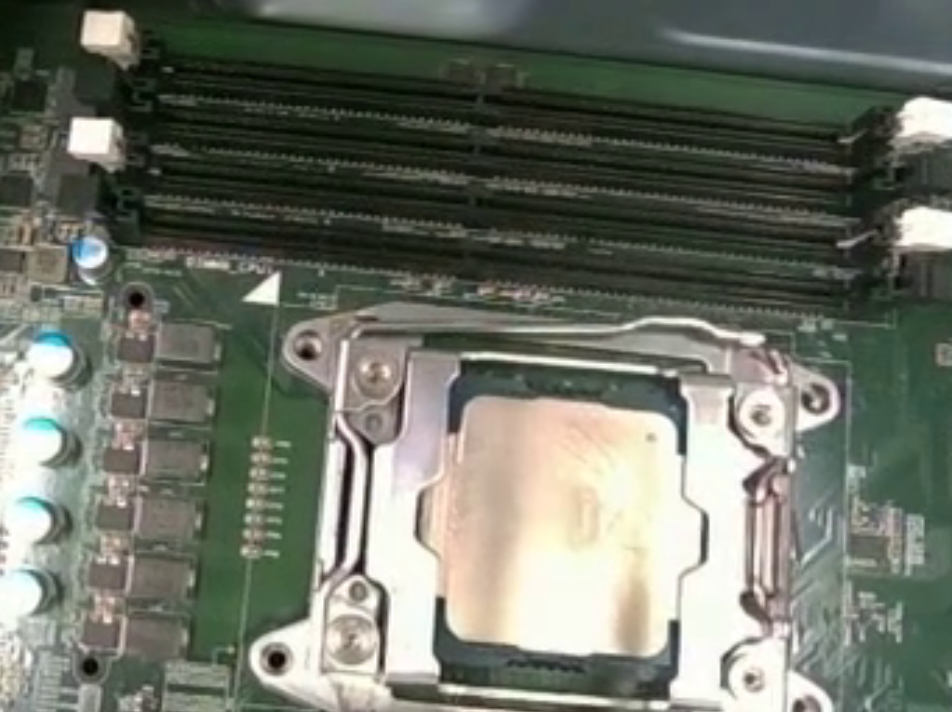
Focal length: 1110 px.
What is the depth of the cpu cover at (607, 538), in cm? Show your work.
Real span ≈ 8.3 cm
Edges: (319, 527), (790, 546)
Apparent span = √((790 - 319)² + (546 - 527)²) = 471 px
Distance = focal length · real span / apparent span = 1110 · 8.3 / 471 = 19.6 cm
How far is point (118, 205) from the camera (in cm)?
19.2
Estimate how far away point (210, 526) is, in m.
0.197
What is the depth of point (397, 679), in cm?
18.9
